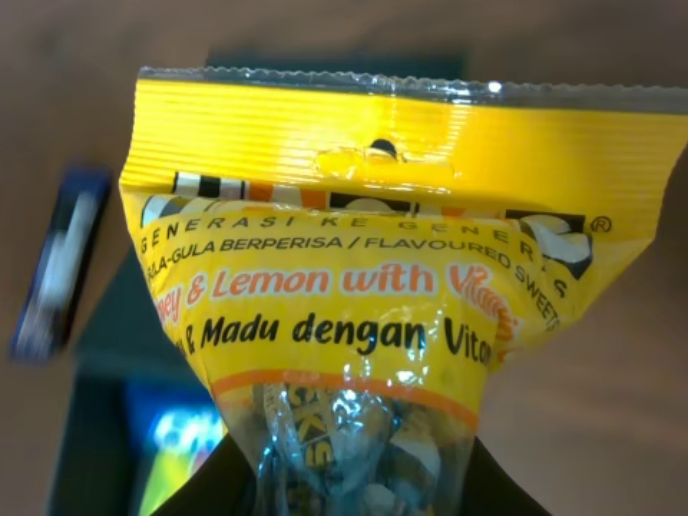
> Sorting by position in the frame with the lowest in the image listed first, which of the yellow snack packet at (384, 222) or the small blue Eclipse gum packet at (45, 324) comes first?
the small blue Eclipse gum packet
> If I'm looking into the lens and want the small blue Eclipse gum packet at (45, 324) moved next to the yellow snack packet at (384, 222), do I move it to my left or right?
left
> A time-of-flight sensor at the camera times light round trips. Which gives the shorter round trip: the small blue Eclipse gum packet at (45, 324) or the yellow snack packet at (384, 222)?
the yellow snack packet
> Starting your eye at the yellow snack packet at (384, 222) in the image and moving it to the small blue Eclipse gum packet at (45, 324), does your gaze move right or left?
left
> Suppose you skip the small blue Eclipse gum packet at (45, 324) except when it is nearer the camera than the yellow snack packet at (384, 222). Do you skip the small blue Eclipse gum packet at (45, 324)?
yes
